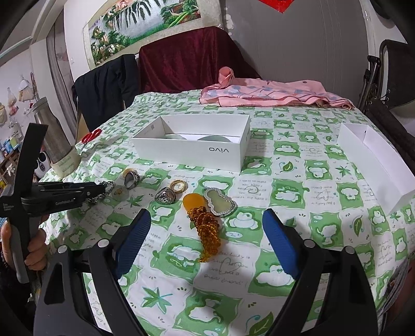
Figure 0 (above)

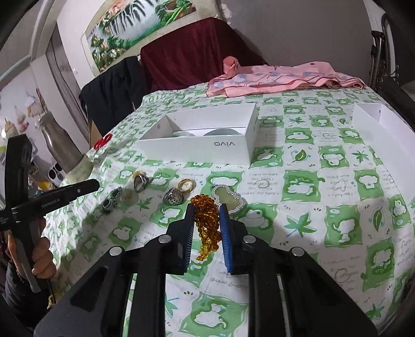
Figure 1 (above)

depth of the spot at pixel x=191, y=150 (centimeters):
21.8
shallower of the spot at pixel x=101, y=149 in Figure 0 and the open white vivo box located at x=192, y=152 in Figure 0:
open white vivo box located at x=192, y=152 in Figure 0
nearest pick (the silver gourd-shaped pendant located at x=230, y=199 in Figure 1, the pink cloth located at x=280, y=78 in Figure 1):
silver gourd-shaped pendant
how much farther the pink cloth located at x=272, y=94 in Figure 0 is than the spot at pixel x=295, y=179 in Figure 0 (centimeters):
22.8
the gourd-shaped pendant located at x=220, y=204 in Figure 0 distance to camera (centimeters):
17.3
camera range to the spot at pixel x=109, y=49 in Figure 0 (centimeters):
76.8
